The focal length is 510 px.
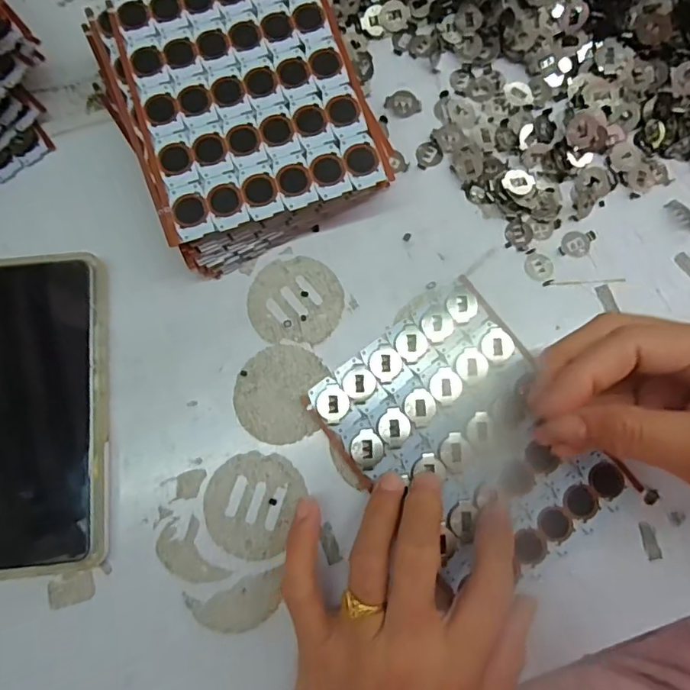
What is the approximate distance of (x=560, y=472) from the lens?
274 mm

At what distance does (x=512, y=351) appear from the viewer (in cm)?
28.2

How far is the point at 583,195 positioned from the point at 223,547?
0.29m

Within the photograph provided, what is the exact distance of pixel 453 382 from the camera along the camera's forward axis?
0.917ft

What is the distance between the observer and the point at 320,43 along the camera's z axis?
27.9cm

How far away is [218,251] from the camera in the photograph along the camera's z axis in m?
0.28

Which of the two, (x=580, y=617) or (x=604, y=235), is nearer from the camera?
(x=580, y=617)

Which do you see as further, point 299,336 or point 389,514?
point 299,336

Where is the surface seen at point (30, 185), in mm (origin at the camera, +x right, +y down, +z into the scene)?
(-190, -96, 311)

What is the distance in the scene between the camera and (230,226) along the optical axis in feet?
0.85

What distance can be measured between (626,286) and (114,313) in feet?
0.97

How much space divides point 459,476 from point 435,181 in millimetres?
174

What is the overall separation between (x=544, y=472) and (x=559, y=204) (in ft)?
0.51

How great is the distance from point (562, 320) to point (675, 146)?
0.13m

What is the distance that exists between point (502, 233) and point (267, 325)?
0.15 m

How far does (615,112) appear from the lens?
1.019ft

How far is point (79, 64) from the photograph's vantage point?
0.33 metres

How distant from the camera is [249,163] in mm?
266

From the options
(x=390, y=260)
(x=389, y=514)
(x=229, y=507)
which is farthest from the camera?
(x=390, y=260)

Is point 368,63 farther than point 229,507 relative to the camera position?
Yes

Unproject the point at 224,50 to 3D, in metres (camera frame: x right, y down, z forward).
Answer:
(-0.066, -0.160, 0.279)

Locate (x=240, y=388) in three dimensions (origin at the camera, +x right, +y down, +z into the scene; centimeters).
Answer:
(-5.8, 2.4, 28.4)

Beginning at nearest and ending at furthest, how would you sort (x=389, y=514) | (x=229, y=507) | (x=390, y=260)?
1. (x=389, y=514)
2. (x=229, y=507)
3. (x=390, y=260)
